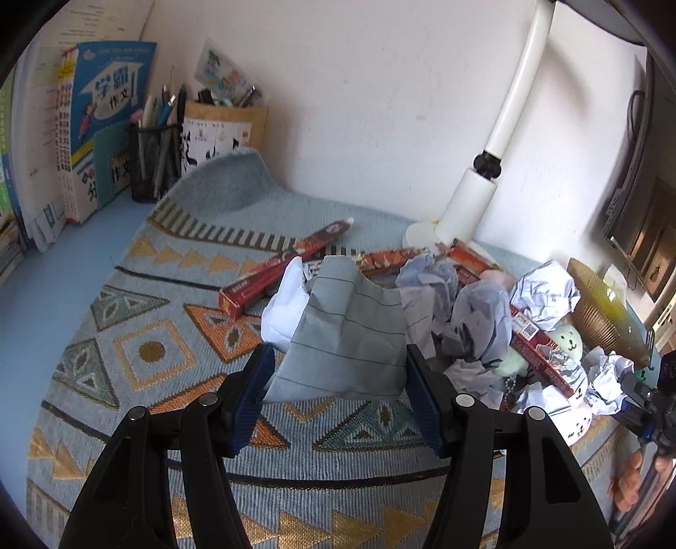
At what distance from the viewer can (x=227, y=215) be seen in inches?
10.35

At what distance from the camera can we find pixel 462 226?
0.294 meters

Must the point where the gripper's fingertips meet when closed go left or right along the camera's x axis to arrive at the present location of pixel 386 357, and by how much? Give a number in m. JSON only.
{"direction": "right", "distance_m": 0.020}

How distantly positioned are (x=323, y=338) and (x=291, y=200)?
0.271 m

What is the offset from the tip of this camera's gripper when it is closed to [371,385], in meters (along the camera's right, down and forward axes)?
(0.014, 0.004, -0.040)

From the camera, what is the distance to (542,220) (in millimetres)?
366

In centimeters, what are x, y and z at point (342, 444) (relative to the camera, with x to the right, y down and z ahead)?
(0.4, 9.1, 12.4)

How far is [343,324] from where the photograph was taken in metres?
0.089

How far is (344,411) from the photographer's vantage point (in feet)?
0.462

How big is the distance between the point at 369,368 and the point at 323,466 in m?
0.072

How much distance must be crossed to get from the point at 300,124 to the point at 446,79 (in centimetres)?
20.1

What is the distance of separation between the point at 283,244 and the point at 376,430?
18.6 cm

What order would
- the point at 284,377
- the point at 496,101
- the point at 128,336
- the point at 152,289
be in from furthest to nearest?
the point at 496,101 → the point at 152,289 → the point at 128,336 → the point at 284,377

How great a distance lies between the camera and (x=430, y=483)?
4.39 inches

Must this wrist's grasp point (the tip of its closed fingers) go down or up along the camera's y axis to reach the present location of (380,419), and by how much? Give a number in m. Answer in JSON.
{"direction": "down", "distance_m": 0.049}

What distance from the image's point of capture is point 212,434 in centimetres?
5.7

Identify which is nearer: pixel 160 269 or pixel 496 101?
pixel 160 269

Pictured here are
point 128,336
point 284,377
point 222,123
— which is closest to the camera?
point 284,377

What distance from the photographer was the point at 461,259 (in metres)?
0.274

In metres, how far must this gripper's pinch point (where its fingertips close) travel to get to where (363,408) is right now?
0.049

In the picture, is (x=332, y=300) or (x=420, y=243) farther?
(x=420, y=243)

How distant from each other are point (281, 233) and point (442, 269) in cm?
16.2

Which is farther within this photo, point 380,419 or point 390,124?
point 390,124

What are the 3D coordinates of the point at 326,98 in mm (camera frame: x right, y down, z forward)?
(-10, -222, 259)

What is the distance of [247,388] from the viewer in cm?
7.8

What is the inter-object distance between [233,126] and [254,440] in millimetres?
259

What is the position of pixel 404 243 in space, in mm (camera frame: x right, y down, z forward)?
(82, -45, 297)
